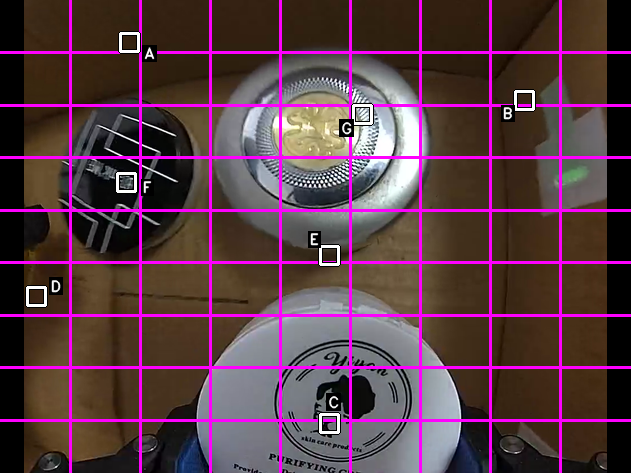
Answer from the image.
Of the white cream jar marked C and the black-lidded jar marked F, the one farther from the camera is the black-lidded jar.
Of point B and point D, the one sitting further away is point D.
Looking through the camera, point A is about 5.1 inches away.
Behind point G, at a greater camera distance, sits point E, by 2.3 inches.
